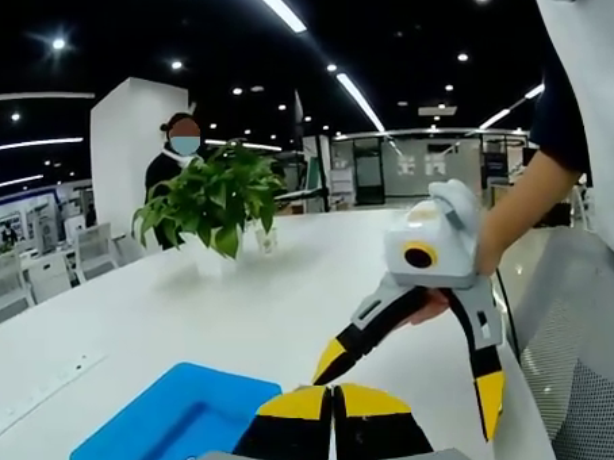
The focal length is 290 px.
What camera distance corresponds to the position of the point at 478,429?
0.541 ft

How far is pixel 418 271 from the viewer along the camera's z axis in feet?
0.713

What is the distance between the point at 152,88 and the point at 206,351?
3.682 metres

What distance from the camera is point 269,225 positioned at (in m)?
0.747

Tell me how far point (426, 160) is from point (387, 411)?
5.786m

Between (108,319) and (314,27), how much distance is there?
3.561 meters

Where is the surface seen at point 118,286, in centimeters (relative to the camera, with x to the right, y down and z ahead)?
(-58.5, 15.5, 72.8)

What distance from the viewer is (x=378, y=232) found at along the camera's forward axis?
105.5 centimetres

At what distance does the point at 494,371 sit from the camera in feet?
0.508

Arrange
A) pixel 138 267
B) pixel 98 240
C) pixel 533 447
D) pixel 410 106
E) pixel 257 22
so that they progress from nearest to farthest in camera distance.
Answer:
1. pixel 533 447
2. pixel 138 267
3. pixel 98 240
4. pixel 257 22
5. pixel 410 106

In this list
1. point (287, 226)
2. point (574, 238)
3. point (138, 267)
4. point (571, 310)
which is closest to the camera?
point (571, 310)

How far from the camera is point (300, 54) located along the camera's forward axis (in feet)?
11.129

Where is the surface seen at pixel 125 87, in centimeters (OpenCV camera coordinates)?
(-220.9, -175.9, 260.9)

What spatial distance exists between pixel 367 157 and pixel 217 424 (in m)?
5.687

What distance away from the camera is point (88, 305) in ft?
1.890

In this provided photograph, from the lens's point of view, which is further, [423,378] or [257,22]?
[257,22]

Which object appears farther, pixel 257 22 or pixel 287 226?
pixel 257 22

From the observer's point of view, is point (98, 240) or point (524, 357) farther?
point (98, 240)

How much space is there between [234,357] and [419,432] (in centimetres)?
32.8

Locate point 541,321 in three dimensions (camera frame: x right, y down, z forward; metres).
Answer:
(0.285, 0.105, 0.247)

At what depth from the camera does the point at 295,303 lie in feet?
1.631

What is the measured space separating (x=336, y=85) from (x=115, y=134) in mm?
3460

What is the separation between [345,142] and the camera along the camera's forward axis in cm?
560.5
